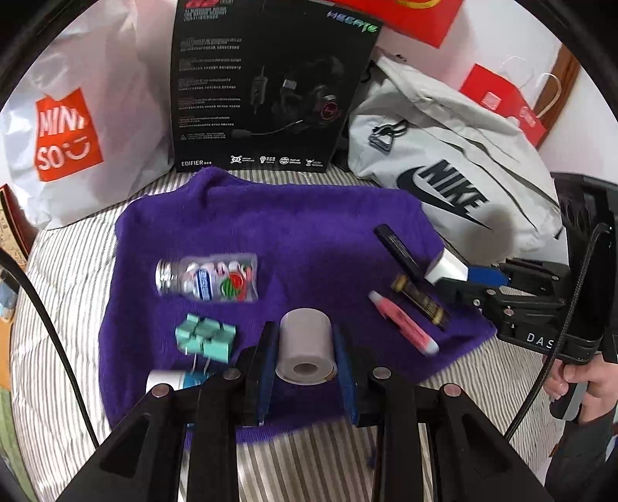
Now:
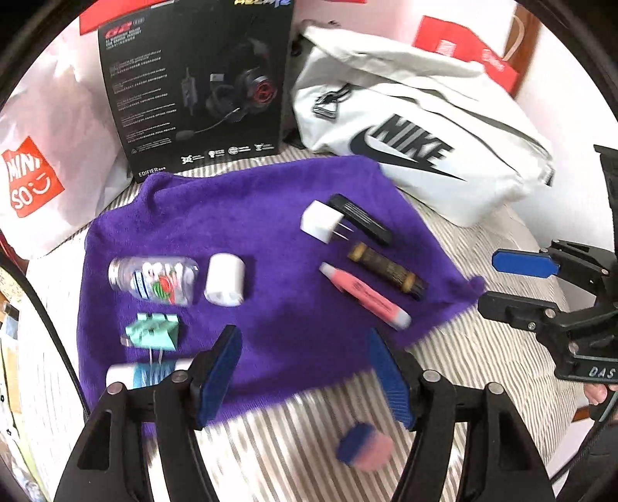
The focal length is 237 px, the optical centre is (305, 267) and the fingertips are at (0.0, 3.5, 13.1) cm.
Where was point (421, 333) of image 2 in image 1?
[443, 363]
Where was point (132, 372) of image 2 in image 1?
[181, 380]
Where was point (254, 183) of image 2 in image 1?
[309, 199]
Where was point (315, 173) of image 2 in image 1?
[365, 201]
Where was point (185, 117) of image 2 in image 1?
[246, 116]
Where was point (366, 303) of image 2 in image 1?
[406, 331]
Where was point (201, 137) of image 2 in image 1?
[256, 140]
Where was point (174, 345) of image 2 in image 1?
[228, 356]
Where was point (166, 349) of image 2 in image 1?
[216, 359]
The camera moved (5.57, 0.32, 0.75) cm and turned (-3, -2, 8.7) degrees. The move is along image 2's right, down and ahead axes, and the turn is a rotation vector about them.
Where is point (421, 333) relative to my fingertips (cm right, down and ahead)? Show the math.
In image 1: (443, 363)
Lens distortion: too large to triangulate
Depth by eye ≈ 15.8 cm
Right of the camera ≈ 8.7 cm
Down from the camera ≈ 5.0 cm
Offset = (right, down, depth) − fingertips = (8.7, 5.0, 15.8) − (0.0, 3.5, 13.1) = (8.7, 1.5, 2.7) cm
Between the fingers? no
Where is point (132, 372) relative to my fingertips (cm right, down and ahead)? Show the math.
In image 1: (181, 380)
Lens distortion: too large to triangulate
Depth by eye ≈ 11.7 cm
Right of the camera ≈ -11.7 cm
Down from the camera ≈ 7.2 cm
Offset = (right, down, depth) − fingertips = (-11.7, 7.2, 11.7) − (0.0, 3.5, 13.1) = (-11.7, 3.7, -1.4) cm
Between the fingers? no
